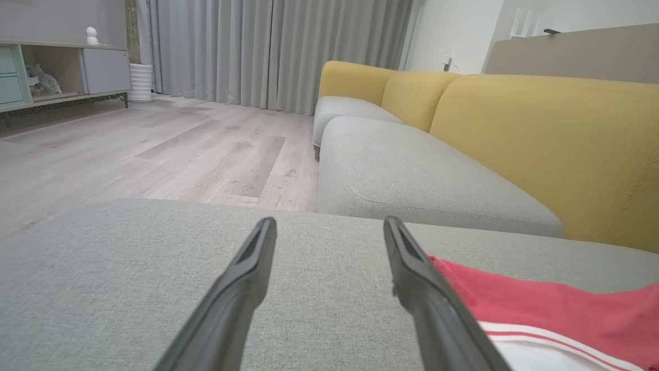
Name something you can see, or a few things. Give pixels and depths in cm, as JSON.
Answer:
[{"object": "cabinet", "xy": [37, 74], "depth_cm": 172.9}]

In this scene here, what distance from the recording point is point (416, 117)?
176.1cm

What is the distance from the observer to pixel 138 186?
1.148m

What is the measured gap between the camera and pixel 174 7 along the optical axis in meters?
3.079

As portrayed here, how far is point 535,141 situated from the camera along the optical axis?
0.832m

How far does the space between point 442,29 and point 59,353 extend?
2.830 metres

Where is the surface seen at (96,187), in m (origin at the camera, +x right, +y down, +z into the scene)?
(-0.954, 0.007, 1.082)

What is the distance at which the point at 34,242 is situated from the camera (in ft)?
0.873

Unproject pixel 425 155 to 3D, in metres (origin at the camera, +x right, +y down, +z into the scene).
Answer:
(0.301, -0.093, 0.863)

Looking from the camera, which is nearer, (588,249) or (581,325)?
(581,325)

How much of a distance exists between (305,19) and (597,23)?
2.727m

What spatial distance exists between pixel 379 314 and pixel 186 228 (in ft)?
0.786

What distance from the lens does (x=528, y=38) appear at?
1366mm

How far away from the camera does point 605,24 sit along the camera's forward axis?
4.007 ft

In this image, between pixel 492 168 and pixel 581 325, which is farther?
pixel 492 168

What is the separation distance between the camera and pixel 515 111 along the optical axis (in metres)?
0.949

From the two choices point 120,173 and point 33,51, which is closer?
point 120,173

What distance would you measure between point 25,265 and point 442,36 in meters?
2.771
